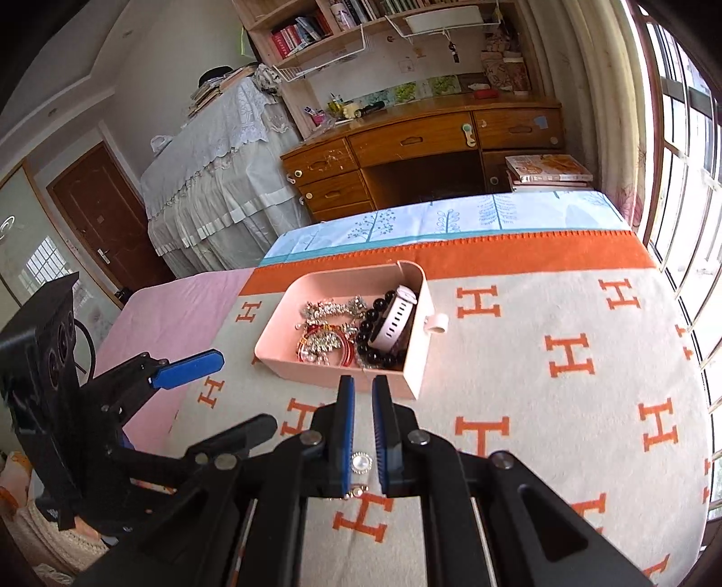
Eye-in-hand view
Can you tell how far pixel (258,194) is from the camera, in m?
Roughly 1.176 metres.
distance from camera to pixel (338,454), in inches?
Pixel (338,454) sits about 2.9 inches away.
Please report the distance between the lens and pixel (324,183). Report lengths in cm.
About 115.4 centimetres.
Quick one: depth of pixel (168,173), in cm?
The depth is 140.5 centimetres.
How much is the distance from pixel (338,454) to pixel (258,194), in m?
1.348 metres
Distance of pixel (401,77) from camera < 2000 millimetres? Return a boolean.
True
